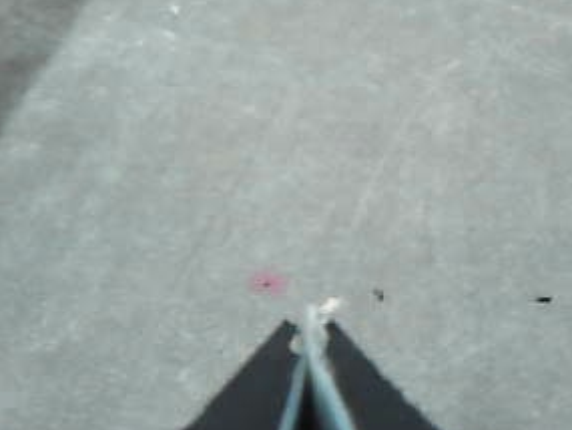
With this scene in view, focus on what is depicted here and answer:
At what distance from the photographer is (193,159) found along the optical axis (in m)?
0.348

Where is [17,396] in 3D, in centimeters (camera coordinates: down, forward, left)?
(5.2, 26.6, 7.7)

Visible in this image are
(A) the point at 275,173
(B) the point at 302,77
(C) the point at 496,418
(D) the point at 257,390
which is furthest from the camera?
(B) the point at 302,77

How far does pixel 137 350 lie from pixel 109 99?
0.142 m

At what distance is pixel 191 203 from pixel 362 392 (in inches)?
9.02

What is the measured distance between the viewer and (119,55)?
0.412 metres

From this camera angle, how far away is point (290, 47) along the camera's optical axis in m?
0.413

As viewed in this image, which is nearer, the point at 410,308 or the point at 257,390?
the point at 257,390

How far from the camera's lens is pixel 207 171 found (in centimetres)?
34.3

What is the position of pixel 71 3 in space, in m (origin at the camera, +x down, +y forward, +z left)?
(-0.107, 0.454, 0.108)

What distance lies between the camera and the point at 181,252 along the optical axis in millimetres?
309

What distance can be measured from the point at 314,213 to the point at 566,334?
96 mm

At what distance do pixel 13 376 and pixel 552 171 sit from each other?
0.663 feet

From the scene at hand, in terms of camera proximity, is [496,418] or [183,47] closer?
[496,418]

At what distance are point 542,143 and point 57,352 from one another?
197 millimetres

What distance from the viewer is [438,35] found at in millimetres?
420

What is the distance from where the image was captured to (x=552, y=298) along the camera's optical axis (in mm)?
289

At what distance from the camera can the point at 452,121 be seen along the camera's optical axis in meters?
0.365

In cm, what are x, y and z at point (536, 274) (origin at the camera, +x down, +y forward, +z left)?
(2.0, 29.7, -8.3)

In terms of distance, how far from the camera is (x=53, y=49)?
41.7 cm

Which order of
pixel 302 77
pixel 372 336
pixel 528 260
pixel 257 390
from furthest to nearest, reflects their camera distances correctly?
pixel 302 77, pixel 528 260, pixel 372 336, pixel 257 390

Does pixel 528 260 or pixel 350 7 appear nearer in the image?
pixel 528 260

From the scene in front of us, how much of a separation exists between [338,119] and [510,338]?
0.127 meters
